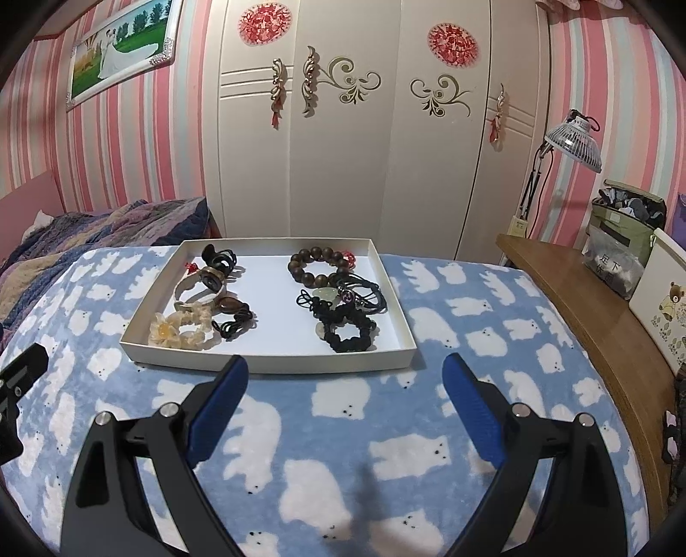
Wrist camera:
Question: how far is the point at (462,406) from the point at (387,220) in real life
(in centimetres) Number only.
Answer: 111.6

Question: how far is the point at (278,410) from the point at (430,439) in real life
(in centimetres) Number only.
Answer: 14.6

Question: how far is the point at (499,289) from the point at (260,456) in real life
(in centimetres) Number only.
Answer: 43.1

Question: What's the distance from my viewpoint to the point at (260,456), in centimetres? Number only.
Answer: 18.4

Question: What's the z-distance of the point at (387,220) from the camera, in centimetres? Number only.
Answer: 114.3

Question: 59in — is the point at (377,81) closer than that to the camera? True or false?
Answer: True

